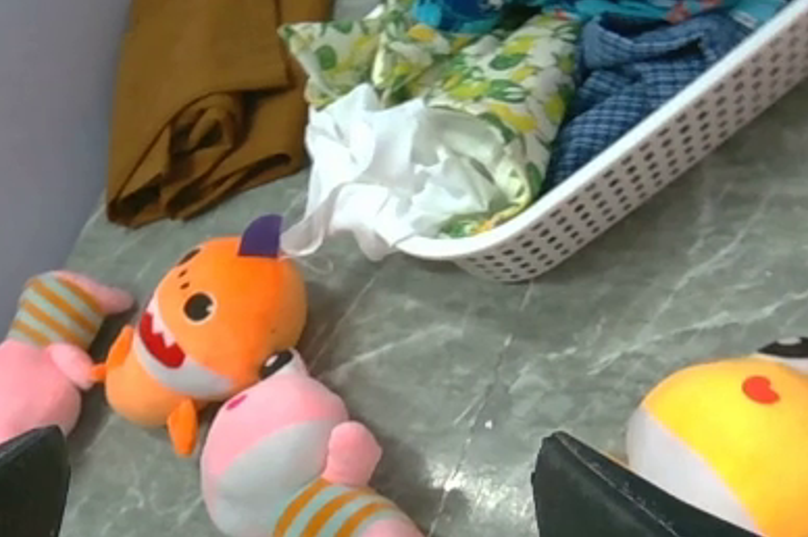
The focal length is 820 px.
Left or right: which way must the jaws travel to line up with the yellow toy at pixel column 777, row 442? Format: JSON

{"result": "right"}

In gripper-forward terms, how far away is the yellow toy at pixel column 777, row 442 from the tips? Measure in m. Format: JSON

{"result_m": 0.102}

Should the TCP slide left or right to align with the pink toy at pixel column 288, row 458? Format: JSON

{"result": "left"}

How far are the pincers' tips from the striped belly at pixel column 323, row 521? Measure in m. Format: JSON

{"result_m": 0.314}

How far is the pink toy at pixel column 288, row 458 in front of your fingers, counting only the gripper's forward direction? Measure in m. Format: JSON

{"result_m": 0.173}

